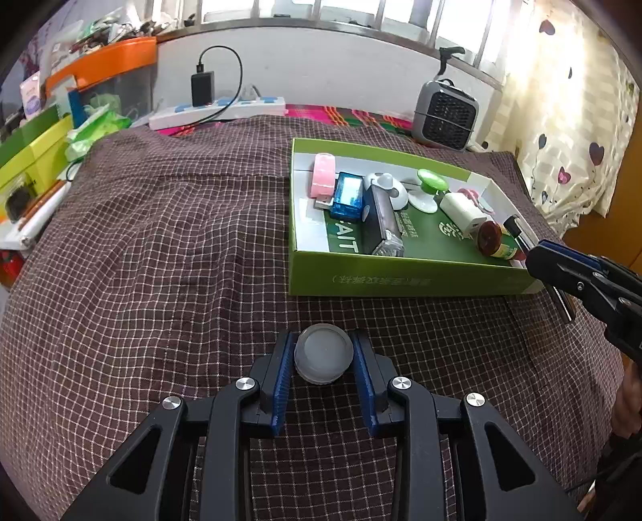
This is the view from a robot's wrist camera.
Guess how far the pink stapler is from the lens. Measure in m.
0.182
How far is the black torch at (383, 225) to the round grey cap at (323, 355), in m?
0.084
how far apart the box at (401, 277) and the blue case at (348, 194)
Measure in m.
0.083
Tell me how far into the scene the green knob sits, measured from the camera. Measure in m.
0.193
